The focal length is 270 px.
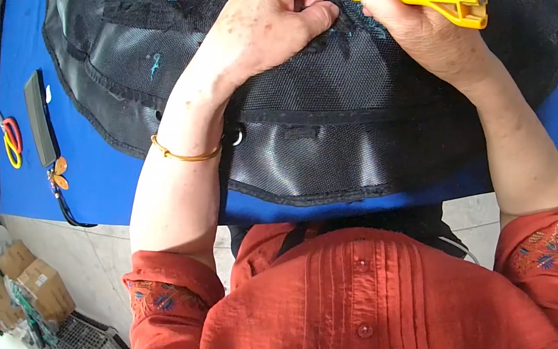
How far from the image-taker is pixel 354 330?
0.181 metres

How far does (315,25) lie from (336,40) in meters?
0.044

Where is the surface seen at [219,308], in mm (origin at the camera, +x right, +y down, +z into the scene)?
(-53, 114, 202)

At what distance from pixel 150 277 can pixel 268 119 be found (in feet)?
0.658

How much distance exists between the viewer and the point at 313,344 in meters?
0.168

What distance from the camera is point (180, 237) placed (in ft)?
0.827

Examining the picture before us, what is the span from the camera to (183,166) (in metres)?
0.218

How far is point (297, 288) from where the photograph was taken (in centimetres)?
20.6

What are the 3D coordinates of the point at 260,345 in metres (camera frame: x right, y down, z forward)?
(-0.019, 0.131, 0.171)

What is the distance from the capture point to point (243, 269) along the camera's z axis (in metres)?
0.382

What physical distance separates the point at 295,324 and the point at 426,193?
0.197 metres

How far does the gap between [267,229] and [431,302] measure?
0.895 ft

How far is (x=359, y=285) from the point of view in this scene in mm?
206

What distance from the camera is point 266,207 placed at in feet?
0.974

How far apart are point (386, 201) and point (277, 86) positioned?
16.7 centimetres

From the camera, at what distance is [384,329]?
17.7 centimetres

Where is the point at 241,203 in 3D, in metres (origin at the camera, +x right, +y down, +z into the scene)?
(-0.043, 0.033, 0.302)
